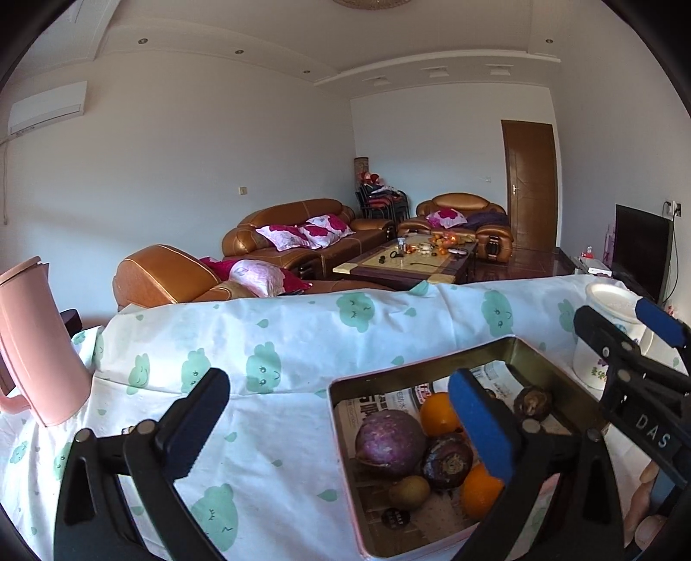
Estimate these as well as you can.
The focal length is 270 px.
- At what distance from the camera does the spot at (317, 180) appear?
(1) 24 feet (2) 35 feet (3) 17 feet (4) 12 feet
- 4
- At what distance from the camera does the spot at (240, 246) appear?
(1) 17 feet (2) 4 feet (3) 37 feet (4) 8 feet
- 4
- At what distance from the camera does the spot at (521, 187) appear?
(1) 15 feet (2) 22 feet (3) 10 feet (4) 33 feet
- 3
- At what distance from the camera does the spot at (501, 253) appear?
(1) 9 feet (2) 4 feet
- 1
